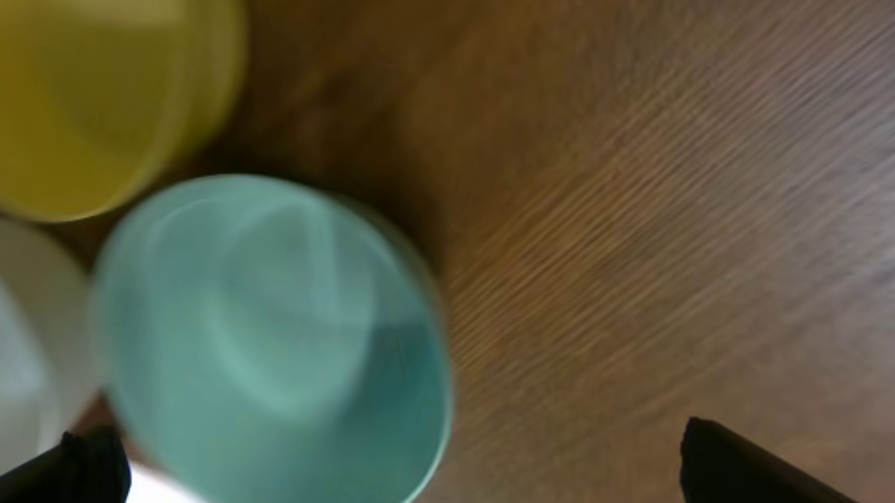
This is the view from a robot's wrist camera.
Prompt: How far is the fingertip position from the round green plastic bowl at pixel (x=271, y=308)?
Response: 12.3 cm

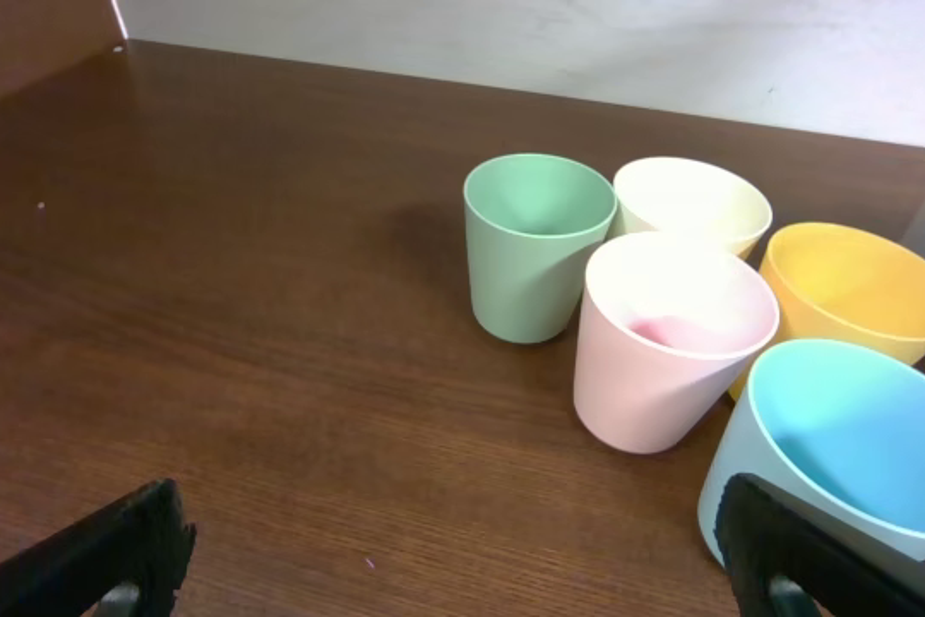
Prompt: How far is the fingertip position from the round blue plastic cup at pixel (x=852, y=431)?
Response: 20.2 cm

